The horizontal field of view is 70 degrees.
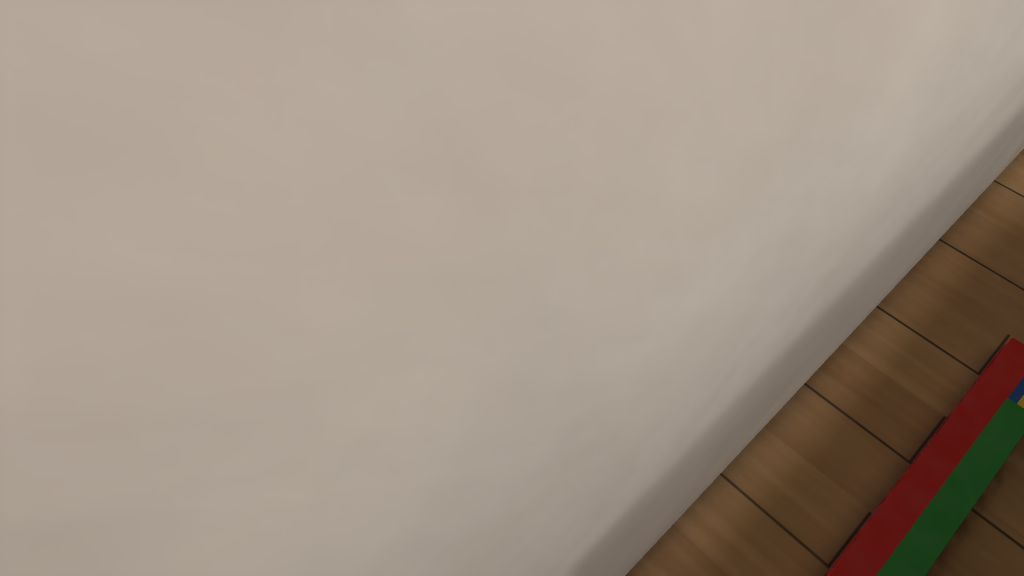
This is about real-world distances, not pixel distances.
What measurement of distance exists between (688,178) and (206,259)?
19.6 cm

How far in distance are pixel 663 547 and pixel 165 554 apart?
1033 mm

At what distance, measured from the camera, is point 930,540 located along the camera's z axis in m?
1.06

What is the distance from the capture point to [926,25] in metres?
0.39

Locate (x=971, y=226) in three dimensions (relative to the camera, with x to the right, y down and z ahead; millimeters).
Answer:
(938, -126, 1492)

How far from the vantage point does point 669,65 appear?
8.44 inches

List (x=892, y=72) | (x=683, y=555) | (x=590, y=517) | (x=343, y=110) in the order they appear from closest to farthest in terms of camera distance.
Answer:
(x=343, y=110)
(x=892, y=72)
(x=590, y=517)
(x=683, y=555)

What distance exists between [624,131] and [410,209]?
0.270 ft

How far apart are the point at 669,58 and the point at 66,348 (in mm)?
168

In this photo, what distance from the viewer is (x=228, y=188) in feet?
0.42

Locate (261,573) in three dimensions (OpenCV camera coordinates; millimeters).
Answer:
(-78, 89, 227)

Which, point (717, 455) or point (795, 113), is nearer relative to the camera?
point (795, 113)

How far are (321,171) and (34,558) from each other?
9.9 centimetres

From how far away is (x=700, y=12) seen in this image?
0.21 meters

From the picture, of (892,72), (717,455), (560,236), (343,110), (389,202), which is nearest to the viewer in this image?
(343,110)

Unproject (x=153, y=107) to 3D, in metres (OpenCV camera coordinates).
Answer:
(-0.053, -0.027, 0.108)

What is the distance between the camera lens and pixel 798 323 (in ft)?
2.46

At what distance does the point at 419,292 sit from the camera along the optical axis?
0.19m

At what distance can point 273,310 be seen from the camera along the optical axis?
15.5 centimetres

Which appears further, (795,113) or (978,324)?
(978,324)

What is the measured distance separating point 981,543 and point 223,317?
1297 mm

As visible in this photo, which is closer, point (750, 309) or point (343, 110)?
point (343, 110)

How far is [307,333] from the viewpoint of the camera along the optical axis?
0.554 ft
